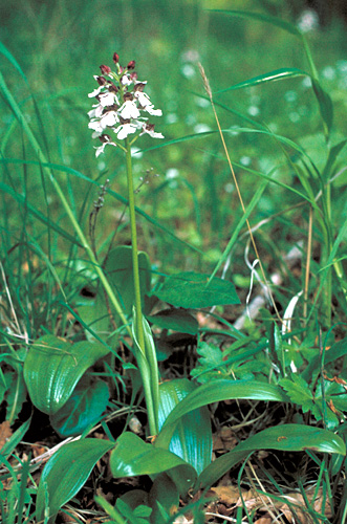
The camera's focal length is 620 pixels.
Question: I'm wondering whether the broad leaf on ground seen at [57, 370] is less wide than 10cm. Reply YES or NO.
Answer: YES.

